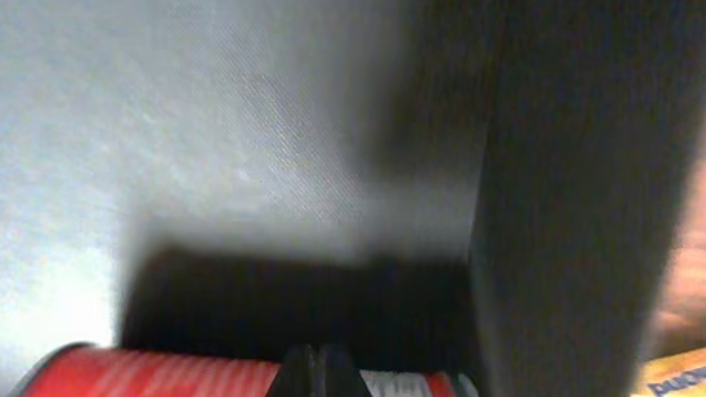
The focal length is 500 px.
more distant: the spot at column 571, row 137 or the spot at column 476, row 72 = spot at column 476, row 72
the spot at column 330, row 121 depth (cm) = 13
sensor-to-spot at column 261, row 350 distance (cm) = 15
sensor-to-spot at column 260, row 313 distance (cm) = 14
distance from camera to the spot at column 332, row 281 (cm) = 14
